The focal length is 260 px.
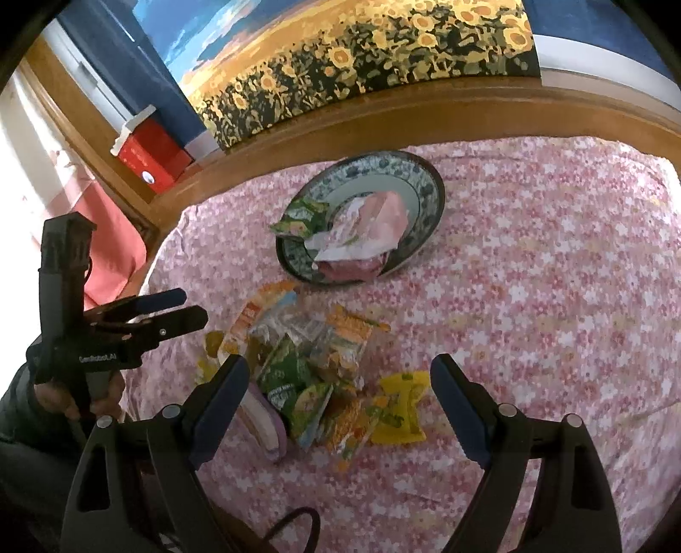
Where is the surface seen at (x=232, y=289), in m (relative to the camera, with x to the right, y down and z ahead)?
(-0.126, 0.005, 0.283)

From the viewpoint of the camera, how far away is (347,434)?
0.13 meters

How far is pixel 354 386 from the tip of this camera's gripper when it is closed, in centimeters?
3.7

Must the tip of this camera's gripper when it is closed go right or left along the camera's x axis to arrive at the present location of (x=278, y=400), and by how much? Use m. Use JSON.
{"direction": "left", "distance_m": 0.039}

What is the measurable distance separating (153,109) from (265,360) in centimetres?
68.0

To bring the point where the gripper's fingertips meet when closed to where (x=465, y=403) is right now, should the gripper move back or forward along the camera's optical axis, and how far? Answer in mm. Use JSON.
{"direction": "back", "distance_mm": 55}

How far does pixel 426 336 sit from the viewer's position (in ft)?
0.54

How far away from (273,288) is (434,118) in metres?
0.24

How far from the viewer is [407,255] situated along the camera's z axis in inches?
7.68

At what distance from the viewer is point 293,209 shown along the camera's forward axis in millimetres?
251

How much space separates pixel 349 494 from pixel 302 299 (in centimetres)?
15.9

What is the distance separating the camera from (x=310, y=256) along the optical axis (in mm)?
256

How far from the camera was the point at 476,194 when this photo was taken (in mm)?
204

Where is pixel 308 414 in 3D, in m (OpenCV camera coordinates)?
(-0.020, 0.078, 0.144)

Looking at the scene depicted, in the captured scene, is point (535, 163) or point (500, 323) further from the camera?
point (535, 163)

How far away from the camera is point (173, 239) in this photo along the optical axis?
44.0 centimetres

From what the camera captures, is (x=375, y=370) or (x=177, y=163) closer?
(x=375, y=370)

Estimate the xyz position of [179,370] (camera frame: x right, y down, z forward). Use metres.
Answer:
(-0.185, 0.098, 0.248)

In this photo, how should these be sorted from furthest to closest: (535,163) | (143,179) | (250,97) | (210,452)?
(143,179) > (250,97) > (535,163) > (210,452)

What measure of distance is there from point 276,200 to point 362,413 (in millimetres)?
287

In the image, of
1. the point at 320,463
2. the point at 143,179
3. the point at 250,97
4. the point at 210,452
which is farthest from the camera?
the point at 143,179

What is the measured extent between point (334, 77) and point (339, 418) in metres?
0.34

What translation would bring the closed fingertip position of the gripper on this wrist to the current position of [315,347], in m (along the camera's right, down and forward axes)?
(-0.019, 0.008, 0.051)

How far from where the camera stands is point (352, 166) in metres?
0.29

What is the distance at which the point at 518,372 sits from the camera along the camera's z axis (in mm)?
123

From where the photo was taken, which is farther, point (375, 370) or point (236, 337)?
point (236, 337)

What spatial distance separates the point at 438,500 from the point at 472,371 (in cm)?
8.1
